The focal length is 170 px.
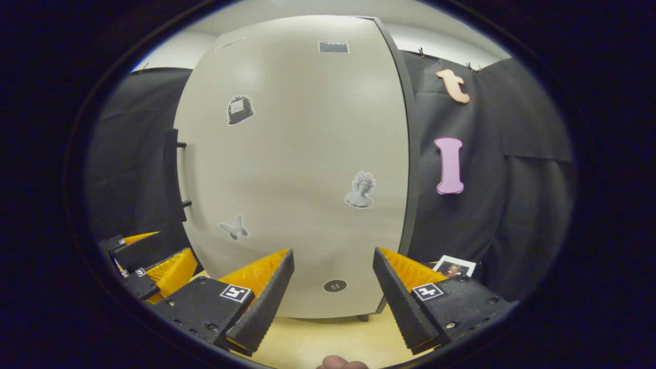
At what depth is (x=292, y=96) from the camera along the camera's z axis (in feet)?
0.584

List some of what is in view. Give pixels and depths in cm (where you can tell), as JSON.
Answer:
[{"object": "wooden tabletop", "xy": [318, 344]}, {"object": "lone sticker-dotted cabinet", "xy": [296, 169], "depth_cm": 19.9}]

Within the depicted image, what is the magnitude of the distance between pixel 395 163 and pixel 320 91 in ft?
0.485

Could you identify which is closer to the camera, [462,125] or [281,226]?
[281,226]

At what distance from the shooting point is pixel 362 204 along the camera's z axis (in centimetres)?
21.4

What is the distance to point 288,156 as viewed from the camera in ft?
0.640

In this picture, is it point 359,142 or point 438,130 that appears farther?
point 438,130

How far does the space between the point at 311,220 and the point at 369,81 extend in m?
0.235

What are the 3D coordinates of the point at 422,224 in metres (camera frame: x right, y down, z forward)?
(0.439, 0.195, 0.679)

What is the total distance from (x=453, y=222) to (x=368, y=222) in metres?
0.712

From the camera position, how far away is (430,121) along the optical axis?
0.598 metres

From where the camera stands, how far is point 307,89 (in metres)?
0.177

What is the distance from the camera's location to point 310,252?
8.83 inches

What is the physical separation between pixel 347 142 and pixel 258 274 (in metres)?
0.183

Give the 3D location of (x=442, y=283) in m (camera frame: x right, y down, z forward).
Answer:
(0.066, 0.064, 0.064)

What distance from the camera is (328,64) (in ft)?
0.556

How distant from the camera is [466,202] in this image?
607 millimetres
